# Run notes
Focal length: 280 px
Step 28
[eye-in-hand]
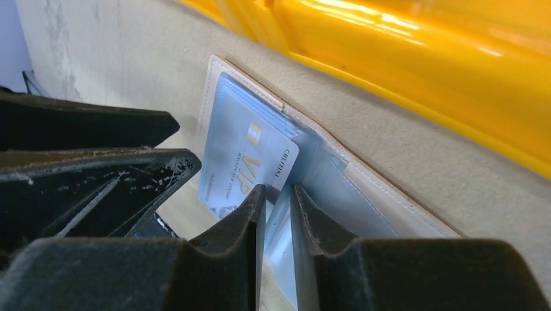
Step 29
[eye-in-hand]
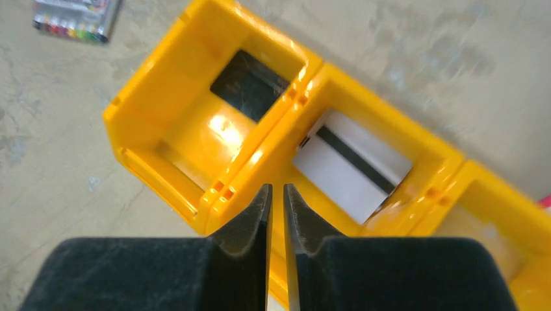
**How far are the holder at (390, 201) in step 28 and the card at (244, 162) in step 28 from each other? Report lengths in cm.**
Roughly 8.2 cm

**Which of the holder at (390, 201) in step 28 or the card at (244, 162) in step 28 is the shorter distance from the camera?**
The holder

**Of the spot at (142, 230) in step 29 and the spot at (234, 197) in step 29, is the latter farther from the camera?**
No

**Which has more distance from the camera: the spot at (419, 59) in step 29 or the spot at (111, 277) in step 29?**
The spot at (419, 59) in step 29

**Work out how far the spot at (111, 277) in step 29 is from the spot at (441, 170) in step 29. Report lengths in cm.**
Roughly 20.5 cm

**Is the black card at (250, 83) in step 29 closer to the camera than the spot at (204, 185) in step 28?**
No

